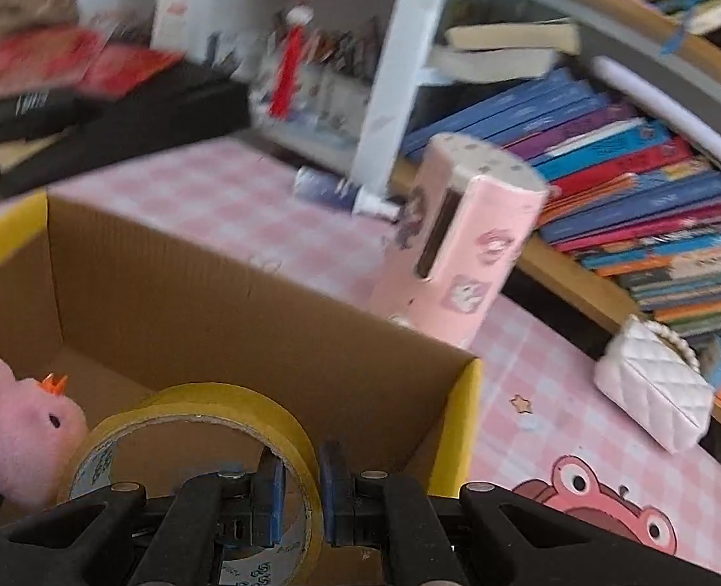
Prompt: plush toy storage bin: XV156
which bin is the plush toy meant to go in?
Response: the plush toy should go in bin XV156.

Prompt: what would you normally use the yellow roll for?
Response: sticking or sealing things

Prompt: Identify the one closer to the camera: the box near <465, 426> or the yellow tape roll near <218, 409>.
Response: The yellow tape roll, by the look of it.

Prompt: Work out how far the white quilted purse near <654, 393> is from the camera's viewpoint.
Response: Estimated at 0.358 metres.

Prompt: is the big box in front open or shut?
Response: the box is open at the top.

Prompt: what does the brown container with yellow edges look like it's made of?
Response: it seems to be made of cardboard.

